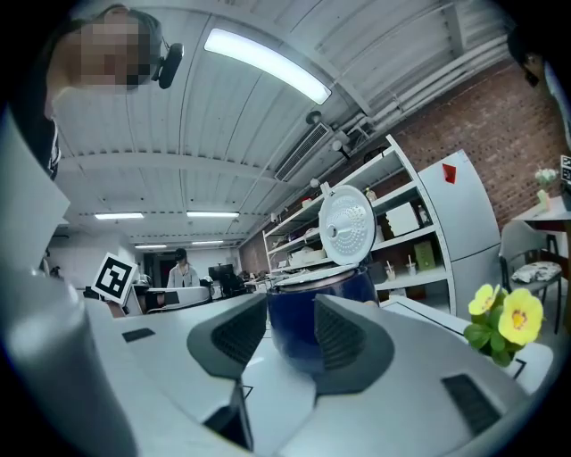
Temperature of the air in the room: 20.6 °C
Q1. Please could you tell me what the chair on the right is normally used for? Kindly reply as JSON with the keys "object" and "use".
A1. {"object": "chair", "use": "sitting on"}

Q2. Please verify whether the lens is less than 50 cm from the cooker seen at (293,319).
A2. yep

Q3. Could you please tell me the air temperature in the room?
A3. It is 20.6 °C.

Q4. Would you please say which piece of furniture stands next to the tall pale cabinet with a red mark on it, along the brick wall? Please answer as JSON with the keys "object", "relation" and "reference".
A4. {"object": "white shelving unit", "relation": "next to", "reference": "tall pale cabinet"}

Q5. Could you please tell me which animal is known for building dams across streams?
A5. Beavers are known for building dams across streams.

Q6. Is point (286,154) located more distant from the camera compared to point (307,299)?
A6. yep

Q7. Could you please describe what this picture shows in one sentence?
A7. A wide-angle view from a gripper shows a dark blue container with its white lid raised, in a large room with a white ceiling, a brick wall, shelves, yellow flowers and a few people.

